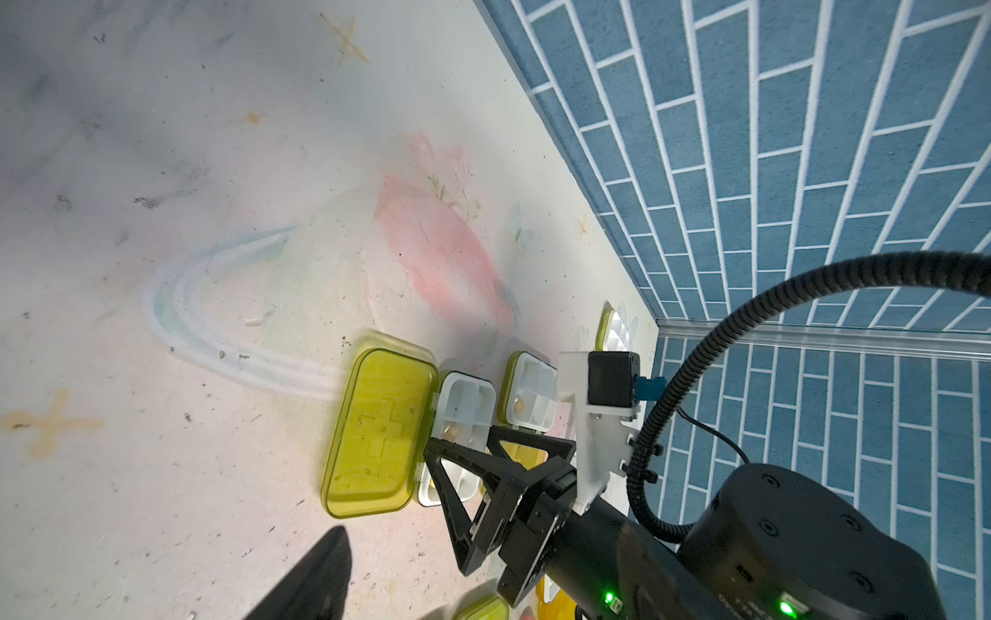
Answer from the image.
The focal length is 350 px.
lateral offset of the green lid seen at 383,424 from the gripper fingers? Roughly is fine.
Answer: My estimate is 7 cm to the left.
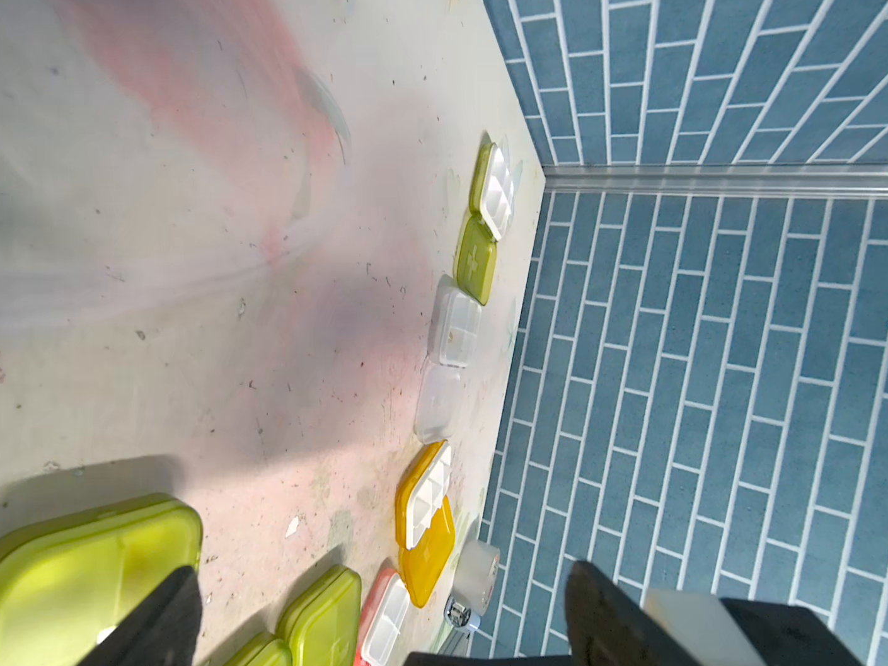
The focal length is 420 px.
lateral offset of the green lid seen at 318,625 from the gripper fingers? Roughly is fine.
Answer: My estimate is 4 cm to the left.
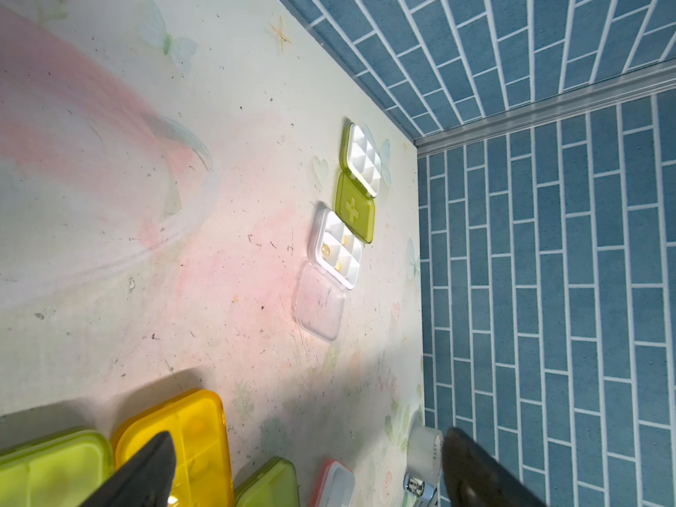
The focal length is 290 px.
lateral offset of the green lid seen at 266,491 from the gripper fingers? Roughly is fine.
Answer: My estimate is 4 cm to the left.
